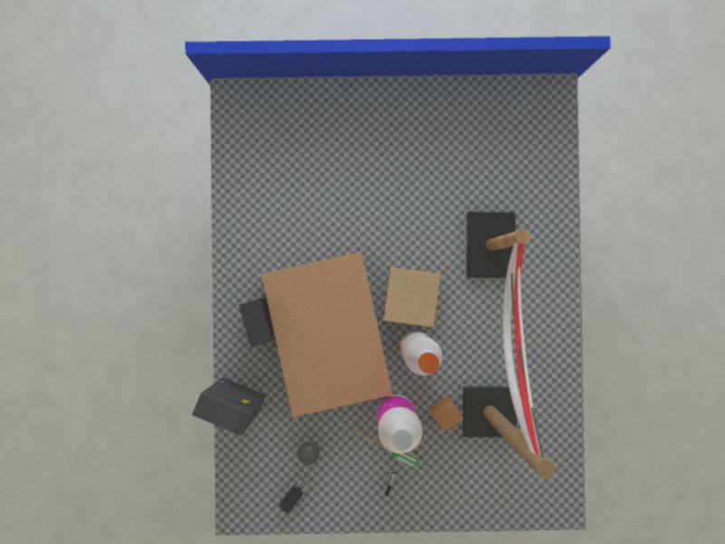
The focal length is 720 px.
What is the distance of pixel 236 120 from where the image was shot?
4.211 ft

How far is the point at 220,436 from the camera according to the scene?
127.8cm

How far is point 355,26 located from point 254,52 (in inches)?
36.91

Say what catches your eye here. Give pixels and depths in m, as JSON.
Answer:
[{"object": "box", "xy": [229, 405], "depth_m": 1.101}, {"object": "bottle", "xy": [421, 353], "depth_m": 1.081}, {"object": "screwdriver", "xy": [403, 457], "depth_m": 1.259}]

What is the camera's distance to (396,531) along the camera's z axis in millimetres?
1277

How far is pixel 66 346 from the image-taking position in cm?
199.6

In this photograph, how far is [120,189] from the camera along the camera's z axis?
2.000 m

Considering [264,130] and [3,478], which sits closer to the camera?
[264,130]

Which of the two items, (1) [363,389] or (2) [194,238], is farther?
(2) [194,238]

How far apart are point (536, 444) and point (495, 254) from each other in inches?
16.57

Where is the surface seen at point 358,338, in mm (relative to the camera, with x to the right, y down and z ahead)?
(-7, 114, 1230)

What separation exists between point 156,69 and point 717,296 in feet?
5.559

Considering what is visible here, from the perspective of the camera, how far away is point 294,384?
122.9 cm

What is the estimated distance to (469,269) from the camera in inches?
49.88

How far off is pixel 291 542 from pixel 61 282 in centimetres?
97.0

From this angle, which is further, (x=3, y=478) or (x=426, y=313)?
(x=3, y=478)

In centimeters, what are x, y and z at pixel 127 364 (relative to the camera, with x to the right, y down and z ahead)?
(-65.7, 25.9, 199.6)

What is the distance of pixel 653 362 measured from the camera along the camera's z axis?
6.560 feet
